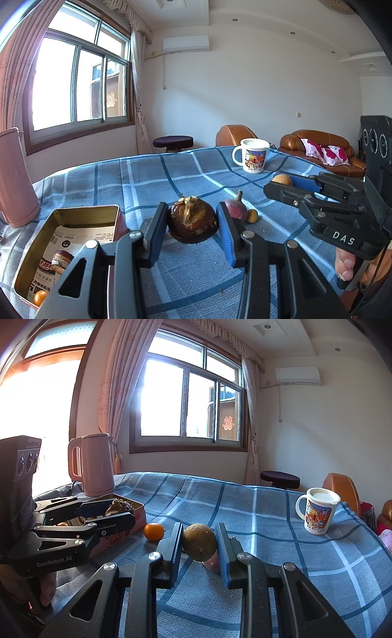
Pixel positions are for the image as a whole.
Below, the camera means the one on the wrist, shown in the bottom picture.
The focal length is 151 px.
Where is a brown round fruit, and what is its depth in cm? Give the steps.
Location: (199, 542)
Edges: (186, 553), (213, 531)
Apparent size = √((213 − 186)² + (553 − 531)²) = 35 px
Real size ≈ 2.5 cm
Distance from the camera = focal length × real size / apparent size = 151 × 2.5 / 35 = 10.8 cm
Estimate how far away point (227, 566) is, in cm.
7.2
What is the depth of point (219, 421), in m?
1.883
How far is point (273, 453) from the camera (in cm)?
224.9
